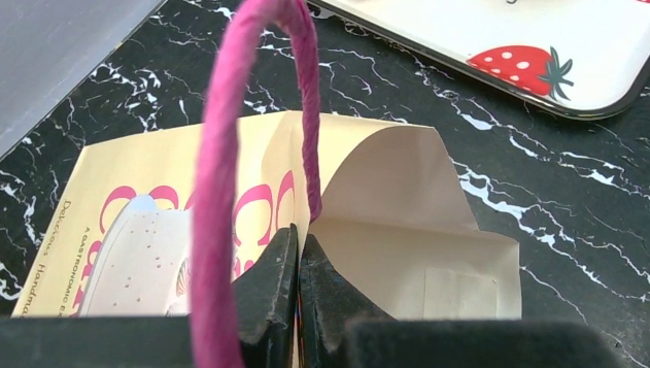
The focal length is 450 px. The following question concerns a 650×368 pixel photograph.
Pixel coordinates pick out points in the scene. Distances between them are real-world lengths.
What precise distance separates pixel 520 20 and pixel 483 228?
0.659 feet

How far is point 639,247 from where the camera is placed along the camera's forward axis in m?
0.323

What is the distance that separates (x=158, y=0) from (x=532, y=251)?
1.515 feet

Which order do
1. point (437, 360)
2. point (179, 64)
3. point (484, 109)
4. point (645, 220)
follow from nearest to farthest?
point (437, 360), point (645, 220), point (484, 109), point (179, 64)

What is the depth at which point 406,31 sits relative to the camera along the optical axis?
424mm

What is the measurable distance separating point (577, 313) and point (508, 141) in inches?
5.48

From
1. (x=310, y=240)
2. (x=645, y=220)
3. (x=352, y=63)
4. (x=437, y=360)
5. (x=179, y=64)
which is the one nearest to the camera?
(x=437, y=360)

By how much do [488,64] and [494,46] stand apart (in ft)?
0.065

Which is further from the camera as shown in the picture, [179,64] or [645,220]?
[179,64]

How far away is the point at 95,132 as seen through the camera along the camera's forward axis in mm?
442

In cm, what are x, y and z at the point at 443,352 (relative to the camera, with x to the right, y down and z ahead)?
(0.9, 1.2, 3.3)

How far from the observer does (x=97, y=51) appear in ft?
1.582

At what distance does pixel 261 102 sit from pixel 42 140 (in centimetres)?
23.8

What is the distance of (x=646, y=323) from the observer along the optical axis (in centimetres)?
30.4

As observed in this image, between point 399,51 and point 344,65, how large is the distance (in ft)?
0.172

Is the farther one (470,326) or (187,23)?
(187,23)

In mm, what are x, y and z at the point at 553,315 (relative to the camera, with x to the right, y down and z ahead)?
(159, 92, 314)

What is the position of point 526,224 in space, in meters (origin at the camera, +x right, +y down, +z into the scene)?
(0.152, 0.030, 0.342)

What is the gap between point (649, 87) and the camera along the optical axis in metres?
0.369

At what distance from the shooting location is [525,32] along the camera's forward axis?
404mm

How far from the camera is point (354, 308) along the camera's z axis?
0.277 feet

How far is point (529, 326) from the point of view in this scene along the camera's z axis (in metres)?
0.034

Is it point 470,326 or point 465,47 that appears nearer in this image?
point 470,326
